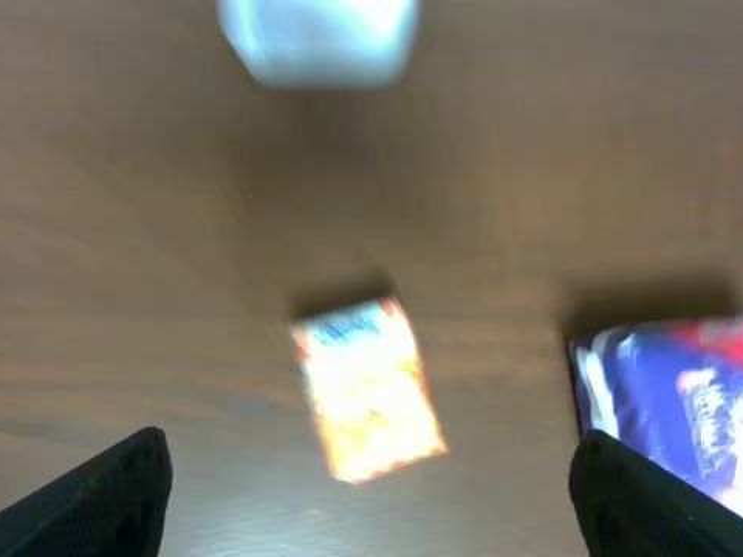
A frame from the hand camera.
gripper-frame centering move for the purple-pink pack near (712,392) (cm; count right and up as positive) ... +17.6, -9.2
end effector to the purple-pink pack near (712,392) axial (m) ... 0.132
